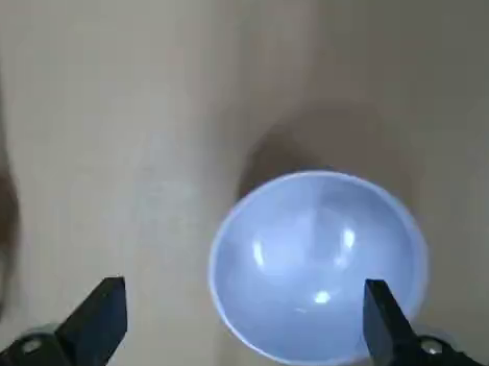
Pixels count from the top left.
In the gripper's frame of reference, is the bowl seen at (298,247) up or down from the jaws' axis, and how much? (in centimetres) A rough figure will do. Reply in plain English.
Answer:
Move 3 cm down.
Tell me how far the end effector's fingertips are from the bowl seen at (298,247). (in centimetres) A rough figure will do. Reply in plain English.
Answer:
approx 14 cm
